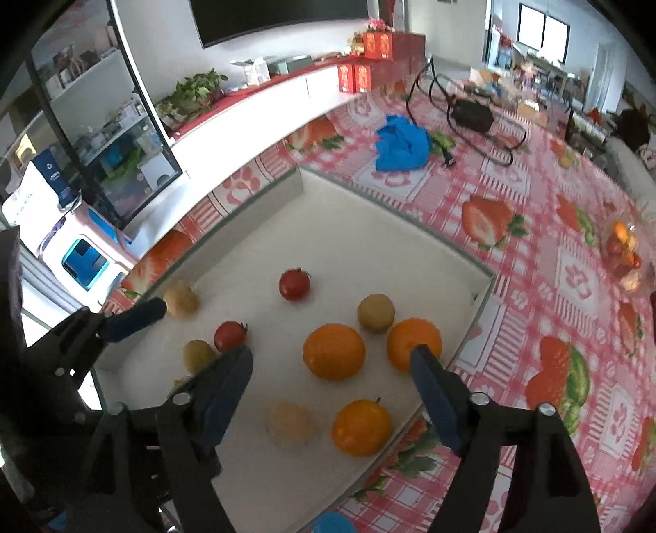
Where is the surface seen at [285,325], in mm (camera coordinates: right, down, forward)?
(-34, 34, 185)

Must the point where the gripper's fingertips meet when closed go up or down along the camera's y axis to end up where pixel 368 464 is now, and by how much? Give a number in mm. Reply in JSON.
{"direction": "down", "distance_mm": 66}

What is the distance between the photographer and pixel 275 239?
0.229 metres

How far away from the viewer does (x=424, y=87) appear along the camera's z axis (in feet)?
1.323

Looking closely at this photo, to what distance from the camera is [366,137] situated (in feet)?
1.041

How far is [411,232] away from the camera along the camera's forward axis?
19.4 cm

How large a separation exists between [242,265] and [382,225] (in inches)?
5.06

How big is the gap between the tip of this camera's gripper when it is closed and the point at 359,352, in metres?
0.024

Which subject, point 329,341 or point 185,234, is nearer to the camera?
point 329,341

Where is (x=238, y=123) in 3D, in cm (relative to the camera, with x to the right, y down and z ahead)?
(-58.6, -99.7, 131.4)

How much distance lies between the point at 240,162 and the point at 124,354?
135.8 cm

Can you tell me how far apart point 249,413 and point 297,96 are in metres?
2.007

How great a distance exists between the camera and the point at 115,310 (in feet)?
0.593

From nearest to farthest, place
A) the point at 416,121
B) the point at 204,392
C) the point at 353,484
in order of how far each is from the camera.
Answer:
1. the point at 204,392
2. the point at 353,484
3. the point at 416,121

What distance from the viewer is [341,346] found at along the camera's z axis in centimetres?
14.3

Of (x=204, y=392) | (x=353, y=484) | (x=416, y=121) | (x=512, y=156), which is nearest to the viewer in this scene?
(x=204, y=392)

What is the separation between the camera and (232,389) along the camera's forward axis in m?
0.084

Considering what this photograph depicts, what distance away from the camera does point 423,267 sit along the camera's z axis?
0.657 feet

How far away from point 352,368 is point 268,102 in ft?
5.922

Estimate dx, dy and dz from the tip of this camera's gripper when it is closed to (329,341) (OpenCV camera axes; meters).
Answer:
(-0.002, -0.001, 0.015)

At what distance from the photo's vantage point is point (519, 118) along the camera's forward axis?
35.7 centimetres

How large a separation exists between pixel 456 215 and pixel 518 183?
13.9 cm

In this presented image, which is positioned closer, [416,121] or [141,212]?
[416,121]

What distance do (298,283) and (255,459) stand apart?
131mm

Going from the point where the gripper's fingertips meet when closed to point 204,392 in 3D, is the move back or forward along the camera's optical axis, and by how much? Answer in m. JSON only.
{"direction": "back", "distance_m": 0.058}

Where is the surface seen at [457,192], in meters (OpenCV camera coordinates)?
(0.143, -0.098, 0.247)

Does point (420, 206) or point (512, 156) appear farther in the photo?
point (512, 156)
